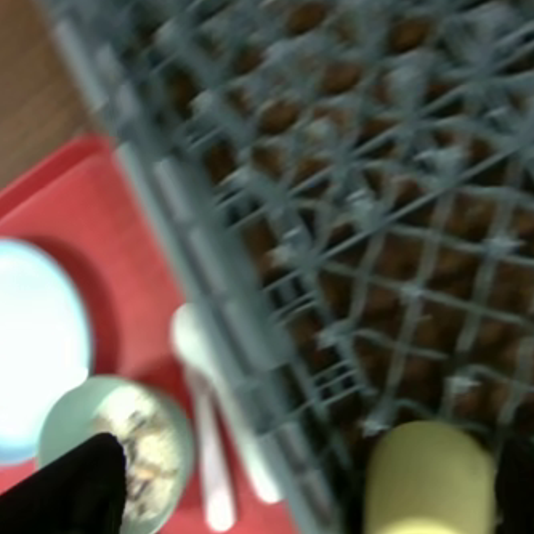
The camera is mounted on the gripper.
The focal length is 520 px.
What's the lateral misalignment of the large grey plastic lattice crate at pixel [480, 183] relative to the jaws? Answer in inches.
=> right by 4.5
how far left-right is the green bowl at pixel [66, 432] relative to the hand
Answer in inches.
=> left by 7.4
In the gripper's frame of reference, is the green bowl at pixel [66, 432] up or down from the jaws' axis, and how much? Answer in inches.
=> down by 8.2
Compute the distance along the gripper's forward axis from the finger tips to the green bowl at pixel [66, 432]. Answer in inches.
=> 9.4
